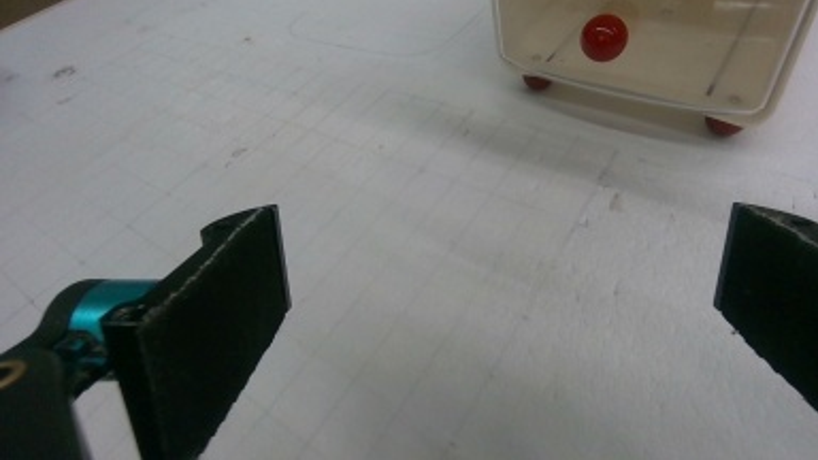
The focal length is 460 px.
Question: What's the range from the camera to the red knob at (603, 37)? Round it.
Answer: about 7 in

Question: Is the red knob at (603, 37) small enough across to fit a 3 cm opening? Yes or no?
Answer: yes

